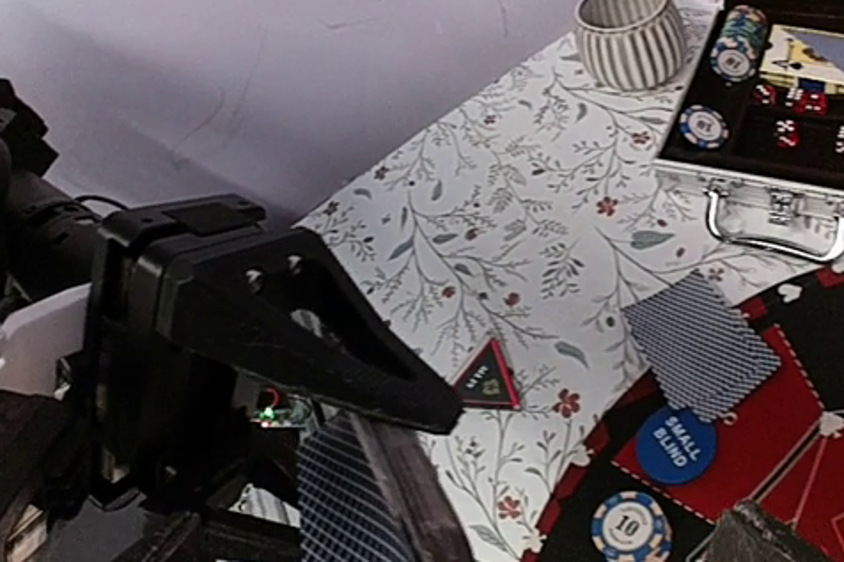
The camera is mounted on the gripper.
- Were the striped poker chip at (632, 530) and the small black triangular marker at (484, 385) swapped, would the camera then see the small black triangular marker at (484, 385) to the right or left of the striped poker chip at (632, 530)?
- right
- Would a robot that believes the small black triangular marker at (484, 385) is further right than the striped poker chip at (632, 530) in this view be mistaken?
- yes
